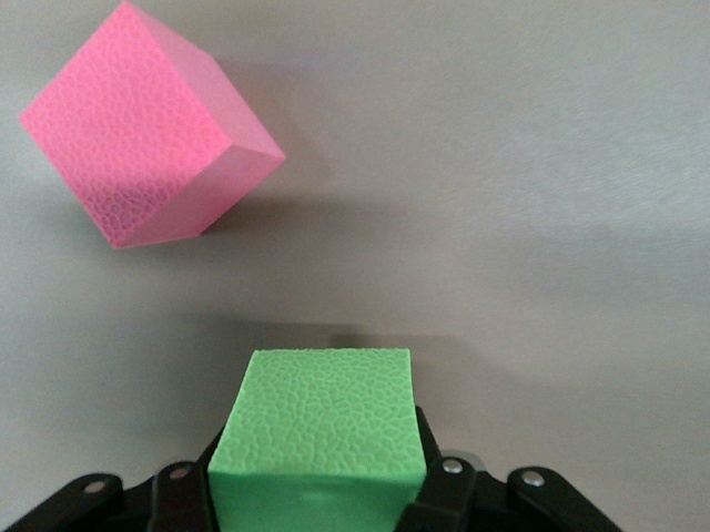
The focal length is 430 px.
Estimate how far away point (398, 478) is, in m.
0.110
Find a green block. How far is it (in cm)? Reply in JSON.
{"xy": [318, 453], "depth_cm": 11.7}
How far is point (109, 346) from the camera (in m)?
0.235
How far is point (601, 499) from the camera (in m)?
0.200
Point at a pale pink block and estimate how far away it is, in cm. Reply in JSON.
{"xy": [144, 126], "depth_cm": 13.8}
